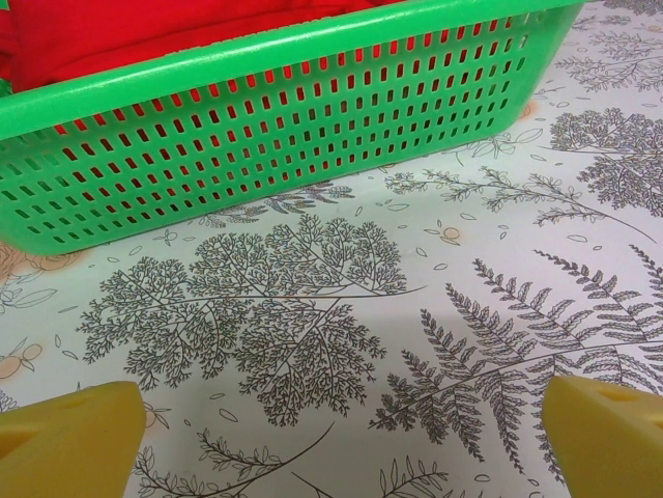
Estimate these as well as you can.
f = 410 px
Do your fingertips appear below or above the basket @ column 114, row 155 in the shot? below
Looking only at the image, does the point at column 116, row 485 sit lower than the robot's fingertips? yes
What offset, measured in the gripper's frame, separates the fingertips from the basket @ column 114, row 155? left 9.2 cm; up 3.5 cm; forward 9.4 cm
